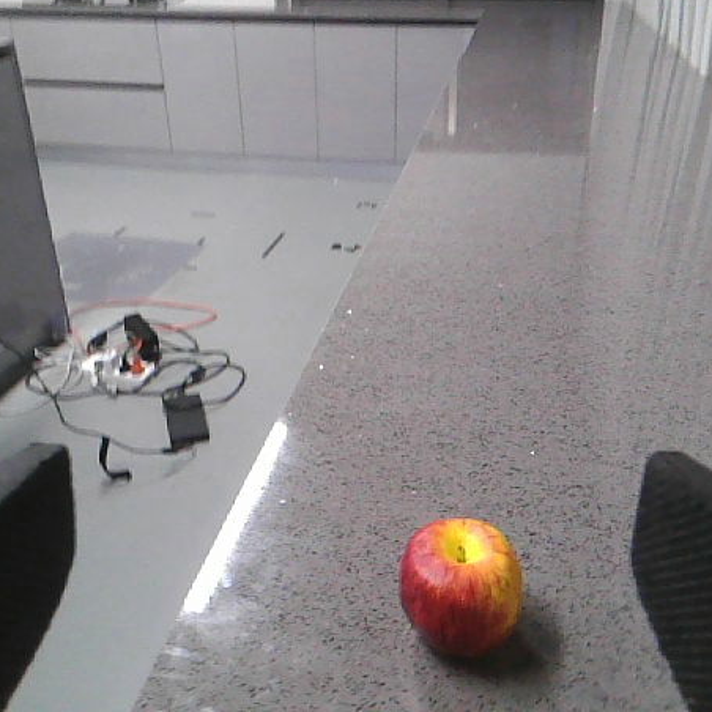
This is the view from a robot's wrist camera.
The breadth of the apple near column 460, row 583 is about 2.7 inches.
